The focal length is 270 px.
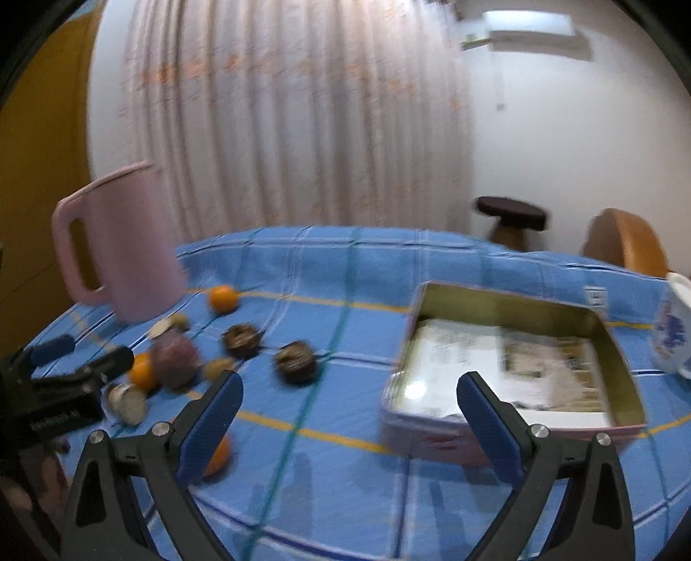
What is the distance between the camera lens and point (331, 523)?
108 mm

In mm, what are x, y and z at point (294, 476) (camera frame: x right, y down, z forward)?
(-33, 111, 135)

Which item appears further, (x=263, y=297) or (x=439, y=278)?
(x=263, y=297)

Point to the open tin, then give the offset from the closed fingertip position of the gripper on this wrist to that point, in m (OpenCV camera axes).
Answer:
(518, 345), offset (0.165, 0.010, 0.088)

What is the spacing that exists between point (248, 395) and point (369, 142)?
4.453 feet

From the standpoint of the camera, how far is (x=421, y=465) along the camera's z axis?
0.138m

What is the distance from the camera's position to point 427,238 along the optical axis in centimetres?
30.0

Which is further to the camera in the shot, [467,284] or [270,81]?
[270,81]

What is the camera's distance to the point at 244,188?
903 millimetres

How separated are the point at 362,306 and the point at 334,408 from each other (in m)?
0.132

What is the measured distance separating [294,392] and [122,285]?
28.8 cm

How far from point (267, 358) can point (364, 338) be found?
9.4cm

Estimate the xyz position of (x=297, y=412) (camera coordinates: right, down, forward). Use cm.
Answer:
(-3.7, 8.5, 18.0)

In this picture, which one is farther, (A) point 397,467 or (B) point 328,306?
(B) point 328,306

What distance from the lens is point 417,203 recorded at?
1701 mm

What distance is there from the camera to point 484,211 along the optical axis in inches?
64.95

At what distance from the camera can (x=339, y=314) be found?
282 mm

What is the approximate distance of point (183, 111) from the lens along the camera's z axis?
63.0cm
